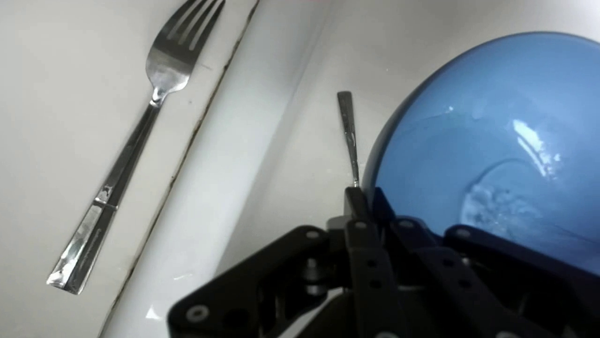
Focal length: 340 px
Of the two, the spot at (379,306) and the spot at (461,144), which is closest to the camera? spot at (379,306)
Range to the spot at (223,76)? [centimeters] 22.3
How far from the camera would you say the spot at (202,46) is? [centimeters] 21.0
How far off is the spot at (11,64) from whoever took this picture? [centimeters] 19.9
How much distance separates the camera from the spot at (70,45)? [centimeters] 20.4
Would you say the spot at (62,216) sits under 9.6 centimeters away from the camera? no
